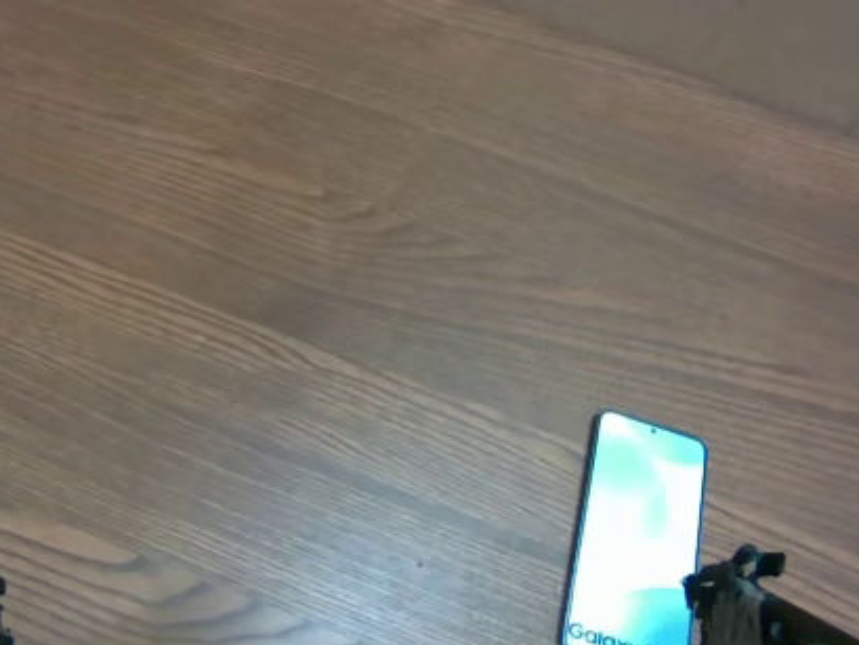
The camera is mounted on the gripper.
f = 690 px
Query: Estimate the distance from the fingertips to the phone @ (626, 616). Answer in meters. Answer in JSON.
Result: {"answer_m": 0.37}
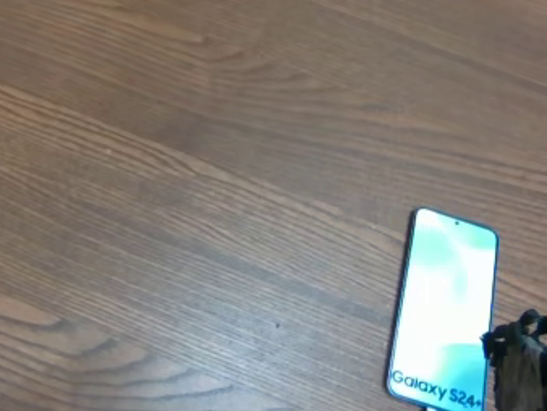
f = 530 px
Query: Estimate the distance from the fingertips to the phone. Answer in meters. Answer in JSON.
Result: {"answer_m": 0.38}
